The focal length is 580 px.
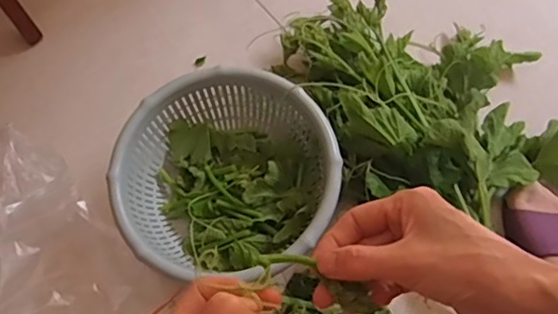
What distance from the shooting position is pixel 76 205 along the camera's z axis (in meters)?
0.741

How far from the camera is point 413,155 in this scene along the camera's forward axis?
72.5 cm

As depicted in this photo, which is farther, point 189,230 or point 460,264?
point 189,230

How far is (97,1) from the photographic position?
998mm

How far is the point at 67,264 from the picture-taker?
2.481 ft

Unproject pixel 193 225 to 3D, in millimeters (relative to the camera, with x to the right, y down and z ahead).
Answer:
(-114, 91, 772)

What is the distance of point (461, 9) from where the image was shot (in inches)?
37.96

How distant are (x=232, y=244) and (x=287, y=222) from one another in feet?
0.244

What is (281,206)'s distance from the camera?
29.48 inches

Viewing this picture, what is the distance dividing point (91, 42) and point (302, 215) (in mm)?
497

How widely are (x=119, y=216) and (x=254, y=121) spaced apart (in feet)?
0.798

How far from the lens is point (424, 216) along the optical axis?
328 mm

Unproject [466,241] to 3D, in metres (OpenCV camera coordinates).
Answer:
(0.099, 0.044, 0.307)

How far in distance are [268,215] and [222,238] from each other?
0.065 metres

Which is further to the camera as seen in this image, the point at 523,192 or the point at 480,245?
the point at 523,192

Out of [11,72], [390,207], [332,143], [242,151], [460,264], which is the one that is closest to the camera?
[460,264]

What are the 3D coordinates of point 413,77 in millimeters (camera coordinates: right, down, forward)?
(196, -116, 845)

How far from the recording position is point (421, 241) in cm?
31.5

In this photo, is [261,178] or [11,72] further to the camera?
[11,72]

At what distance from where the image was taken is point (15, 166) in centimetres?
75.4

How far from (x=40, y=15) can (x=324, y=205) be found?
0.629 metres

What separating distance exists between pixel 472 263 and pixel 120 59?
0.774 metres

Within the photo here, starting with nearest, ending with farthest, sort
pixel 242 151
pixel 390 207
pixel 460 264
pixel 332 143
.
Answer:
pixel 460 264 < pixel 390 207 < pixel 332 143 < pixel 242 151
